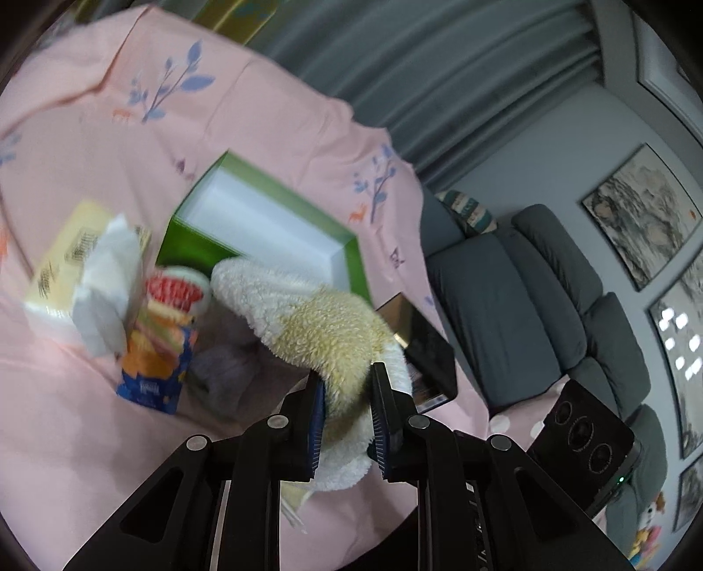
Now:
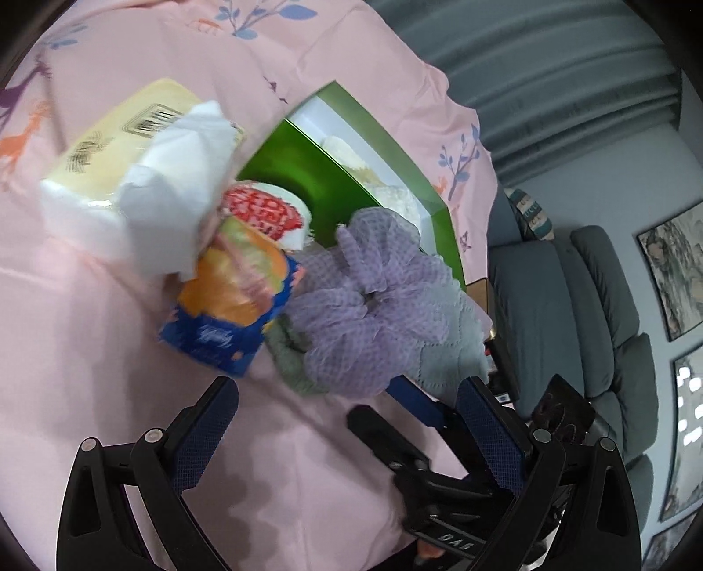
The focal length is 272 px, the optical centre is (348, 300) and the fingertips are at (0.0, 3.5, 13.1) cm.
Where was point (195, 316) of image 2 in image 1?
[134, 377]
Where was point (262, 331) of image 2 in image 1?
[178, 380]
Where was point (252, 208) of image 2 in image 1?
[165, 291]
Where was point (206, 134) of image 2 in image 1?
[118, 248]
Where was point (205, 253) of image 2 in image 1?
[131, 334]
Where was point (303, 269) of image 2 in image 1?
[196, 333]
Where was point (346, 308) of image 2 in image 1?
[230, 358]
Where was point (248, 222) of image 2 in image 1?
[165, 302]
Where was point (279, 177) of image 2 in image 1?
[183, 258]
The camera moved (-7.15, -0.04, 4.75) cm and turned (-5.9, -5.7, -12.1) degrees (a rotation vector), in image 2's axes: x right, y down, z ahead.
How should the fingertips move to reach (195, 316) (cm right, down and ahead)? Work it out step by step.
In image 1: (134, 377)
Lens distortion: too large to triangulate
Depth ≈ 11.2 cm
Right of the camera ≈ -7.1 cm
Down from the camera ≈ 0.8 cm
Offset = (right, down, depth) - fingertips = (-7.1, 0.8, 11.2) - (0.0, 3.5, 13.1) = (-7.1, -2.7, -1.9) cm
Would the fingertips close on that exact spot? no
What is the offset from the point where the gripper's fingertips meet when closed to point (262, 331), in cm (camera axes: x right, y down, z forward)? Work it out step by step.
In image 1: (178, 380)
Lens distortion: too large to triangulate
Depth ≈ 13.3 cm
Right of the camera ≈ -4.4 cm
Down from the camera ≈ 1.6 cm
Offset = (right, down, depth) - fingertips = (-4.4, 1.6, 13.3) - (0.0, 3.5, 13.1) = (-4.4, -1.9, 0.2) cm
Would the fingertips close on that exact spot? maybe
